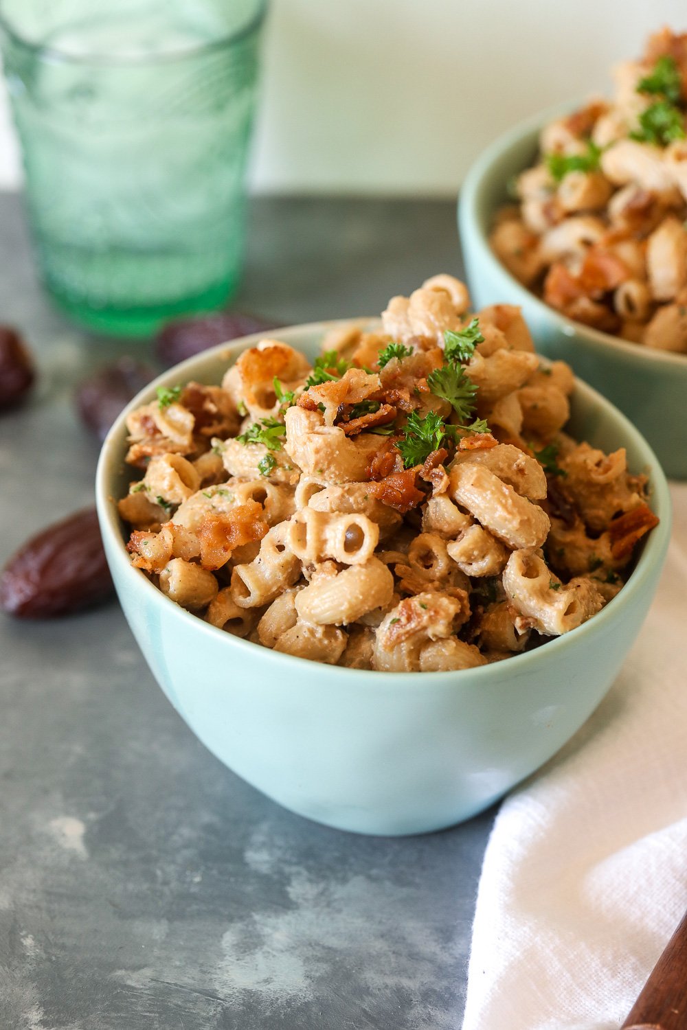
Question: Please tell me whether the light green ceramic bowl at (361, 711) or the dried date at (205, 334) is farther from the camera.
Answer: dried date

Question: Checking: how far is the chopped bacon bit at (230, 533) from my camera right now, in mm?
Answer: 390

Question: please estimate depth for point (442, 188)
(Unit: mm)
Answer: 699

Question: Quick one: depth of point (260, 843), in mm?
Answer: 428

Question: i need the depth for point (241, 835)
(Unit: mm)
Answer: 430

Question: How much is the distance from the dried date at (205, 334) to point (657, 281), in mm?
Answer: 153

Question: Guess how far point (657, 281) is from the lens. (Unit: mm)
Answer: 481

